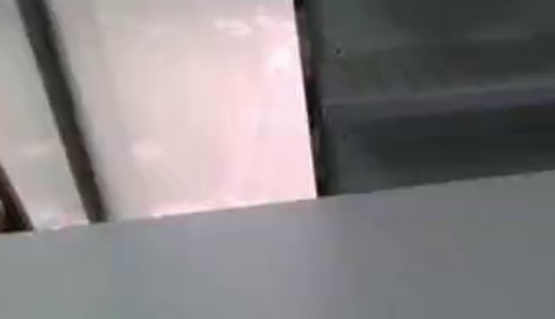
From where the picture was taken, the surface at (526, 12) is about 1.23m away.
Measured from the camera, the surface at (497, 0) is 1.23m away.
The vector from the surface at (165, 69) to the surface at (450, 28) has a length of 0.76m.
